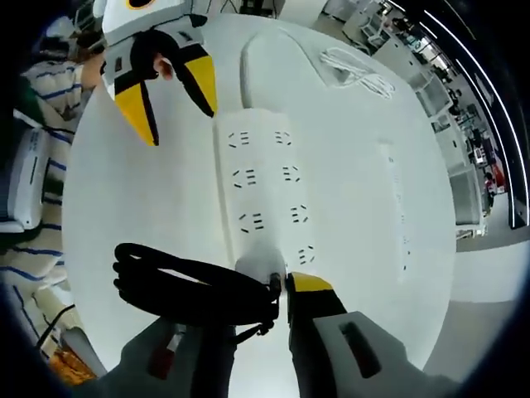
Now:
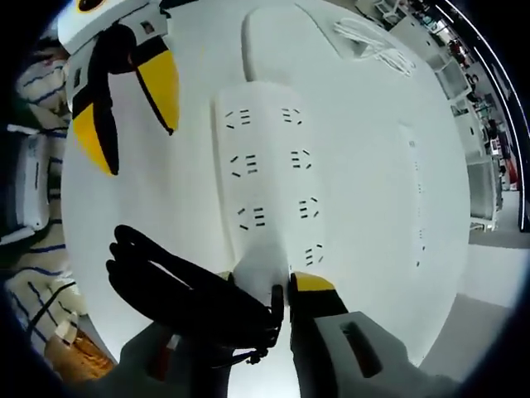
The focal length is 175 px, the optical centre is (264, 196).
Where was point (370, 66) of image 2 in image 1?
[352, 92]
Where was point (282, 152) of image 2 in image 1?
[276, 167]
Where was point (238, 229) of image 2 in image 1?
[239, 232]
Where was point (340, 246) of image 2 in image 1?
[329, 251]
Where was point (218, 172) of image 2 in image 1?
[220, 184]
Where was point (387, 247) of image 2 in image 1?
[373, 252]
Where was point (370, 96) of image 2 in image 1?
[351, 119]
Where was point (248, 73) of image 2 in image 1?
[245, 101]
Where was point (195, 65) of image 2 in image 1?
hidden
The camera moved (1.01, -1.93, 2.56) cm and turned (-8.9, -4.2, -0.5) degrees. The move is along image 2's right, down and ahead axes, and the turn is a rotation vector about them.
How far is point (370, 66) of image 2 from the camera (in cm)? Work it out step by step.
In image 1: (352, 92)
Lens distortion: too large to triangulate
Depth: about 22.0 cm
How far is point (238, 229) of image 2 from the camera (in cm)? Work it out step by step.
In image 1: (239, 232)
Lens distortion: small
With the camera's turn undone = (239, 232) rotated by (8.9, 4.2, 0.5) degrees = (252, 204)
Shift in y = 204 - 229 = -25 px
Pixels from centre = 204 - 196 = 8 px
Depth = (focal length * move down - pixels from centre * move ahead) / shift = (175 * (-1.93) - 8 * 2.56) / (-25) = (-337.75 - 20.48) / (-25) = -358.23 / (-25) = 14.3 cm
